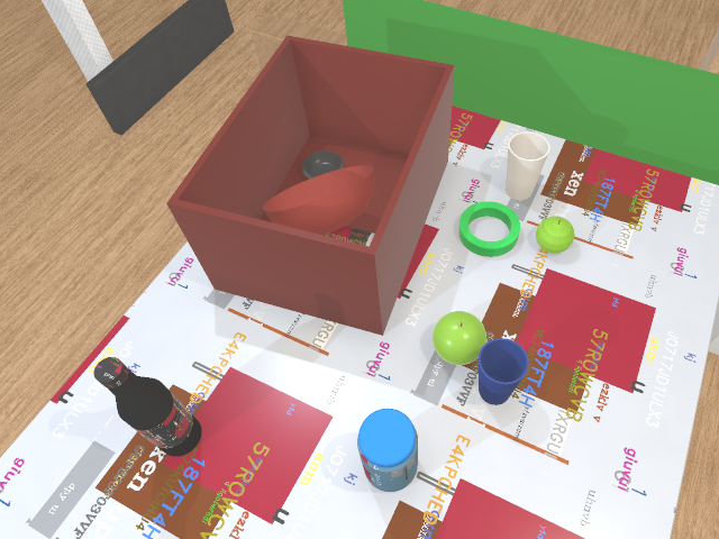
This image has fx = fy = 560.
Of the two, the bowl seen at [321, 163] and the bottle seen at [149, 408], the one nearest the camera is the bottle.
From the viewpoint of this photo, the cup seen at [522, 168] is 37.3 inches away.
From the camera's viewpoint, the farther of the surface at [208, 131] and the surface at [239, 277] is the surface at [208, 131].
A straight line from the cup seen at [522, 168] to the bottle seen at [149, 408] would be 26.7 inches long.
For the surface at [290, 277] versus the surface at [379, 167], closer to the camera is the surface at [290, 277].
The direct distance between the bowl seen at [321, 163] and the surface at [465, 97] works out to 15.3 inches.
